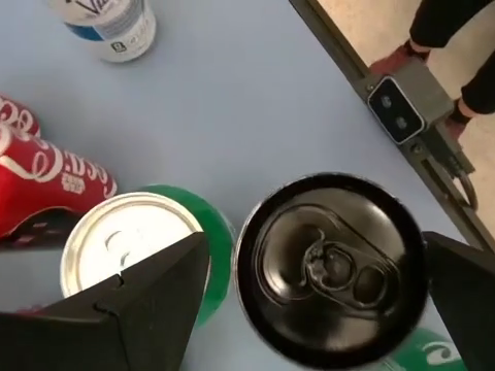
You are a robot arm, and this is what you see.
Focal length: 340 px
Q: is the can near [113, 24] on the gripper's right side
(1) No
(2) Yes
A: 1
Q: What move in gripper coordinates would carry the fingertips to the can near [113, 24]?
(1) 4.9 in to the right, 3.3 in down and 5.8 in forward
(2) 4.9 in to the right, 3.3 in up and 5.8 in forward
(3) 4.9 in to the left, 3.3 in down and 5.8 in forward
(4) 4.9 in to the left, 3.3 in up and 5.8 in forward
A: 4
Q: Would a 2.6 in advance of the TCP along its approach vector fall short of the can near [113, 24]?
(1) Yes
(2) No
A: 1
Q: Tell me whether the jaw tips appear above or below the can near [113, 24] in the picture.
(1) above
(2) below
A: 2
